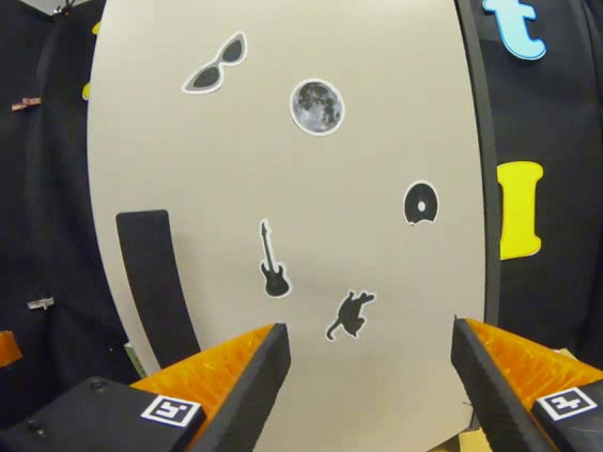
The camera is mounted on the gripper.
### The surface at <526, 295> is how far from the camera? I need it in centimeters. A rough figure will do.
about 90 cm

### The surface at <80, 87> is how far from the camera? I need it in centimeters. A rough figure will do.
about 72 cm

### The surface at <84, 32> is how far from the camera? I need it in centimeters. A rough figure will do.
about 71 cm

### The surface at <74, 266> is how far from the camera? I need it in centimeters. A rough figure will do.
about 73 cm

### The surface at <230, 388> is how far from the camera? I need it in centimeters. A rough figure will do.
about 10 cm

